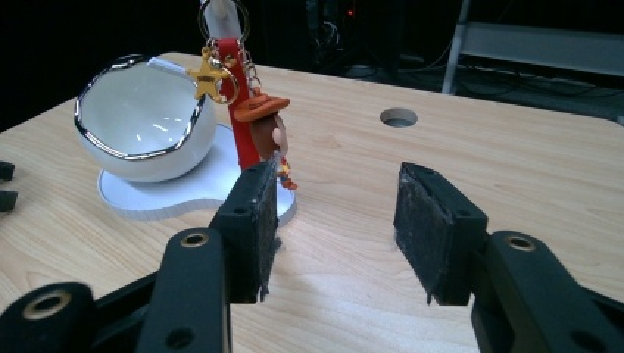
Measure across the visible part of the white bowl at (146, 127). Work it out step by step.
True span ≈ 13.2 cm
Edges: (98, 75), (191, 168)
Span in pixels = √((191 - 98)² + (168 - 75)²) = 132 px
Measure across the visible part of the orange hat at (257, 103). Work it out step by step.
True span ≈ 3.1 cm
Edges: (234, 112), (277, 97)
Span in pixels = √((277 - 234)² + (112 - 97)²) = 46 px
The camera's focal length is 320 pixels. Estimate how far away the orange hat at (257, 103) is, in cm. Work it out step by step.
Distance = focal length · true span / span in pixels = 320 · 3.1 / 46 = 21.6 cm
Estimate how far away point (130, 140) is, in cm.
36.0
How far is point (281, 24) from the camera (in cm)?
146.0
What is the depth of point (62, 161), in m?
0.426
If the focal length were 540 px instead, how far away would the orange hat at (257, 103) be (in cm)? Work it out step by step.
Distance = focal length · true span / span in pixels = 540 · 3.1 / 46 = 36.4 cm
